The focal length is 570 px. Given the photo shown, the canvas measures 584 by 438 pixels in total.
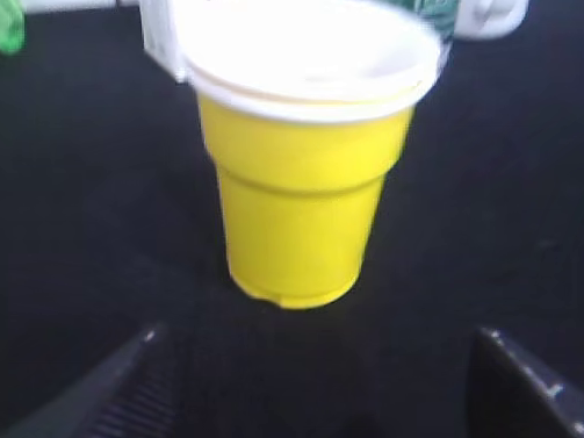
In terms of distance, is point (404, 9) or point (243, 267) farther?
point (404, 9)

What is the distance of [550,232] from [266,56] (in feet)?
0.415

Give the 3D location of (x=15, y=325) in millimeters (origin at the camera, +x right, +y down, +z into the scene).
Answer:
(-81, 32, 172)

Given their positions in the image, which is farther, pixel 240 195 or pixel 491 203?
pixel 491 203

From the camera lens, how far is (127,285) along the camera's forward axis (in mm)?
187

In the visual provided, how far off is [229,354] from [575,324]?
108 millimetres

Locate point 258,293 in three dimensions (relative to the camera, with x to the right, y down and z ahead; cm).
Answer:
(-1.1, 2.4, 18.2)

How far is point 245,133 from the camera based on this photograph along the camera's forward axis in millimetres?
131

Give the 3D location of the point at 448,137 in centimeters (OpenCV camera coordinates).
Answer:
(7.5, -3.9, 27.1)

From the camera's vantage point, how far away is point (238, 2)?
0.167 metres

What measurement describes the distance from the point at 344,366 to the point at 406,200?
0.088 m

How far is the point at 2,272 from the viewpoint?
190 millimetres

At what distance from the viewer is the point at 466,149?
0.863 feet

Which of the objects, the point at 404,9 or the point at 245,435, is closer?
the point at 245,435

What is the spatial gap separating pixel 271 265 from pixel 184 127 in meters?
0.126

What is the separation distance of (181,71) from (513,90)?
0.182m

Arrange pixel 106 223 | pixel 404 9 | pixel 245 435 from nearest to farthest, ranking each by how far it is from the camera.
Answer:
pixel 245 435 → pixel 106 223 → pixel 404 9

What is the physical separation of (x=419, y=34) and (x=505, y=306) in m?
0.091

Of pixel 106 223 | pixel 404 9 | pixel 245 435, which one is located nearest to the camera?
pixel 245 435

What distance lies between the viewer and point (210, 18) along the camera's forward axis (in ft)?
0.520

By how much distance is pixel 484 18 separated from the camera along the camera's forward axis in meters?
0.370

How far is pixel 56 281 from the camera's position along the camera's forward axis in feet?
0.615

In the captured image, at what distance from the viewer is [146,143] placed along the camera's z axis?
0.257 meters
